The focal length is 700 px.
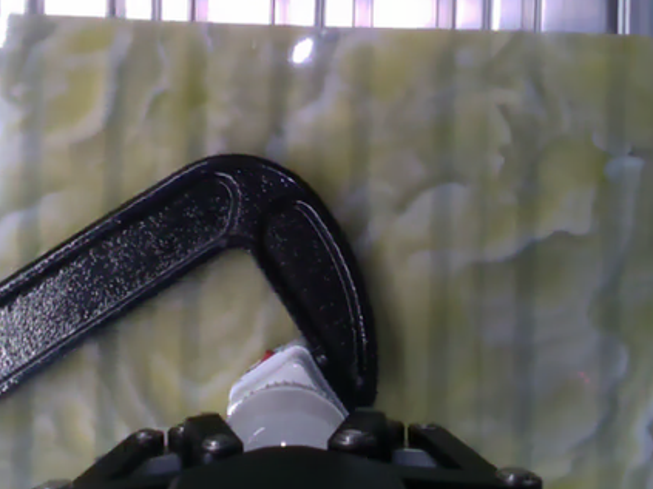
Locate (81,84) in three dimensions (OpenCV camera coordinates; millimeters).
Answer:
(-118, -77, 330)

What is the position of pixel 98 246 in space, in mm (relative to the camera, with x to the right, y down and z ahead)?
(-106, 1, 320)

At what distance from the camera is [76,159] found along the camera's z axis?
1.086ft

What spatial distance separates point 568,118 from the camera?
334mm

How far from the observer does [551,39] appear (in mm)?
333

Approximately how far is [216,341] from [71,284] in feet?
0.238

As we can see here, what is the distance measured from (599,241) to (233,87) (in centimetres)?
18.8

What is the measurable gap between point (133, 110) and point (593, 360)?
248 mm

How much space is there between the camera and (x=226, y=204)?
1.046ft

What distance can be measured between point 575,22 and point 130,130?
0.715ft

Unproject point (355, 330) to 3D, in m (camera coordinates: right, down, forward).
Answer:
(0.013, 0.039, 0.318)

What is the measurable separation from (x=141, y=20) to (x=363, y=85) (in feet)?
0.365

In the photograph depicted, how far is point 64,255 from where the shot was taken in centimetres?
32.0

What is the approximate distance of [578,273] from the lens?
1.098ft

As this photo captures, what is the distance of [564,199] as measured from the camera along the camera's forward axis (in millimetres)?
334

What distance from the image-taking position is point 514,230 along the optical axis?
334 millimetres

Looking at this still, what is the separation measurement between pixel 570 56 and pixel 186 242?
0.659 ft

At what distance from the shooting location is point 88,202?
331 millimetres
